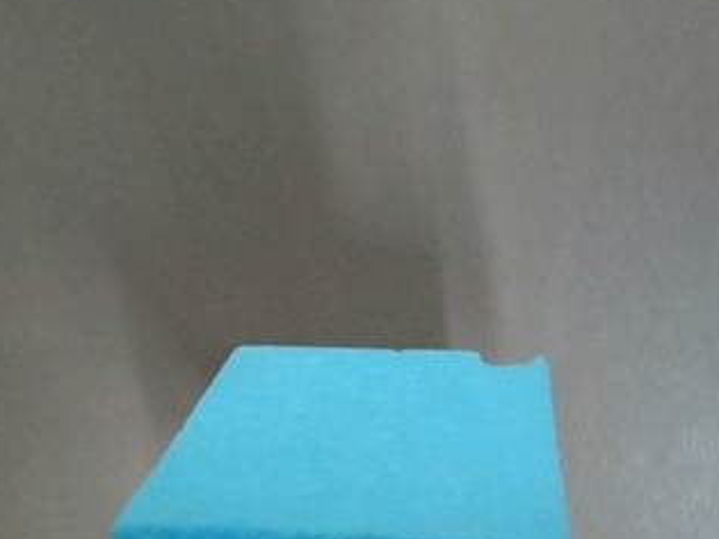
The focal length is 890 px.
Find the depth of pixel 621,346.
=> 21.7 cm
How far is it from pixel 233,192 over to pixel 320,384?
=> 8.8 cm
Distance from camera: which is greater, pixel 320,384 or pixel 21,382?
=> Pixel 21,382
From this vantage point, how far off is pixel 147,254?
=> 23.1 cm
